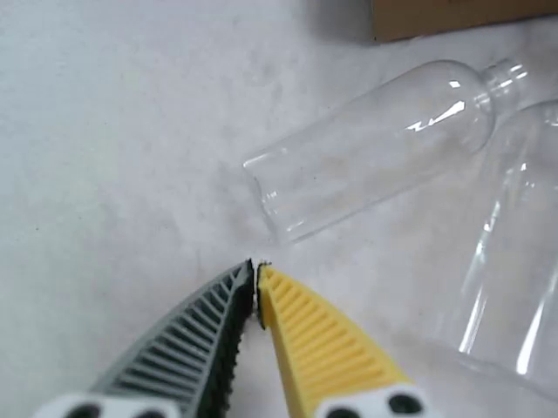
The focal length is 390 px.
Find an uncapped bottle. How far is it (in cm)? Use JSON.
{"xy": [375, 152], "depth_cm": 17.4}
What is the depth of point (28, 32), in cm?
28.2
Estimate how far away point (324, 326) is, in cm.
10.5
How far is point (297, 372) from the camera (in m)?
0.089
